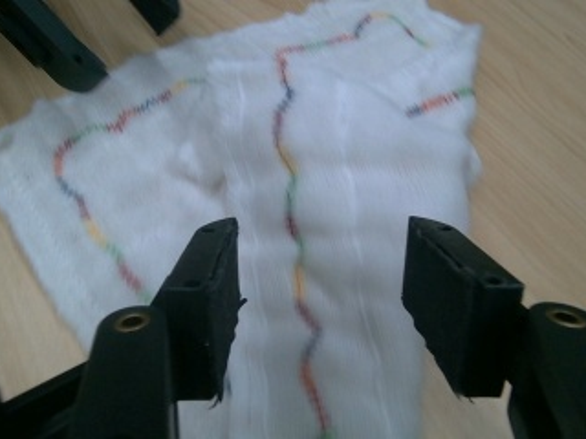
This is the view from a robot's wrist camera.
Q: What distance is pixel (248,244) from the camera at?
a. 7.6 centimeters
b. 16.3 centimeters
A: b.
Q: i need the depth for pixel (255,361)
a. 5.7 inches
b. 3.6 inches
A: a.
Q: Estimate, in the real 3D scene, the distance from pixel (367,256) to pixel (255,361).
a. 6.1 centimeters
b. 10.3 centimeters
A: a.
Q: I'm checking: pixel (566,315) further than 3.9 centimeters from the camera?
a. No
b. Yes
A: b.
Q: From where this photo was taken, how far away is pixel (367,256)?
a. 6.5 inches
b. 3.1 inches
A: a.
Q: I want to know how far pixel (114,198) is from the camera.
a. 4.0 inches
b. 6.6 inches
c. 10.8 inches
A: b.
